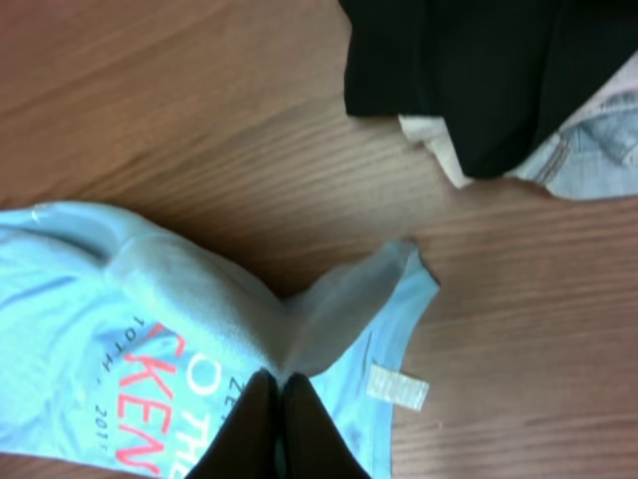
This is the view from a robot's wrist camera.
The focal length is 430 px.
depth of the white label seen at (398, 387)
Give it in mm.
368

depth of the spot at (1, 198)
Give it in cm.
45.0

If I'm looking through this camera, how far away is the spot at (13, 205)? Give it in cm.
44.7

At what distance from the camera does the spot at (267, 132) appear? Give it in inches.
14.6

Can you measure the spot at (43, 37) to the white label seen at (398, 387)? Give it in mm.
484

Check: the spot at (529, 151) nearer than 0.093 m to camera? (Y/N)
N.

